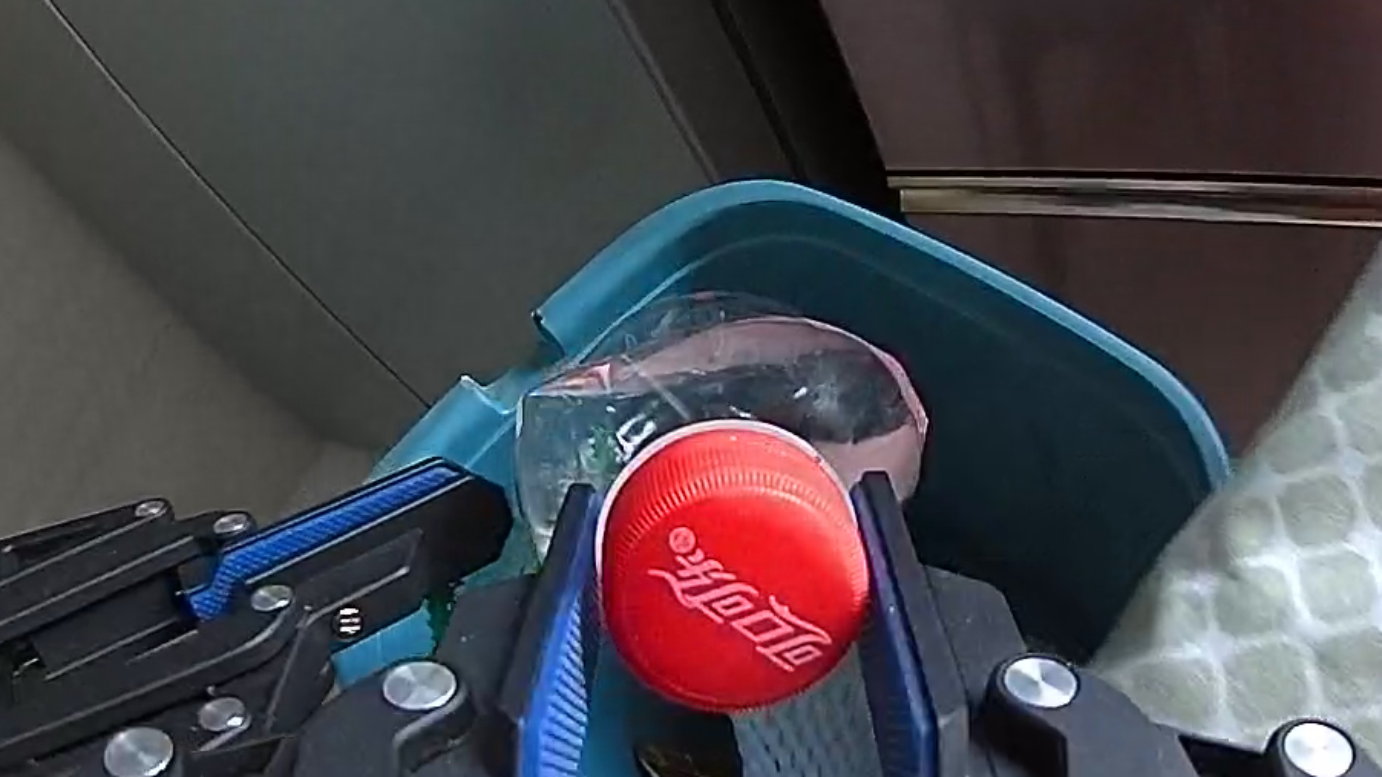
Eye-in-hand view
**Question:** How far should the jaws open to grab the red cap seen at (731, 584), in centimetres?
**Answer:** roughly 2.9 centimetres

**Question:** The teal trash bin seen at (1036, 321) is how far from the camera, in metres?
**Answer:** roughly 0.206 metres

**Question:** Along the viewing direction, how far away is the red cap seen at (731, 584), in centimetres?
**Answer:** roughly 9.6 centimetres

